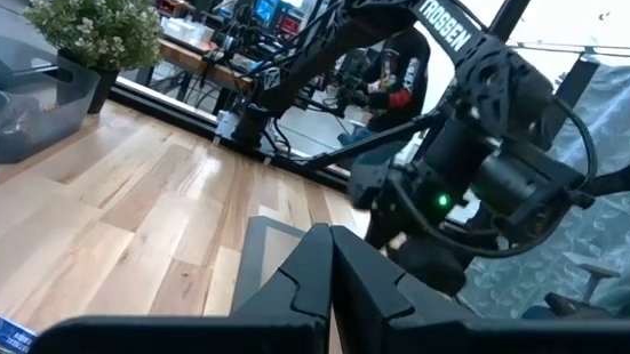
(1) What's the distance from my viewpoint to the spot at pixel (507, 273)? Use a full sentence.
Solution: The spot at pixel (507, 273) has a depth from the camera of 72.9 inches.
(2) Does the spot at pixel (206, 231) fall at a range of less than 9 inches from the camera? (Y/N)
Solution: N
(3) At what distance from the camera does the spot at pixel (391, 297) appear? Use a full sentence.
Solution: From the viewpoint of this photo, the spot at pixel (391, 297) is 2.5 inches away.
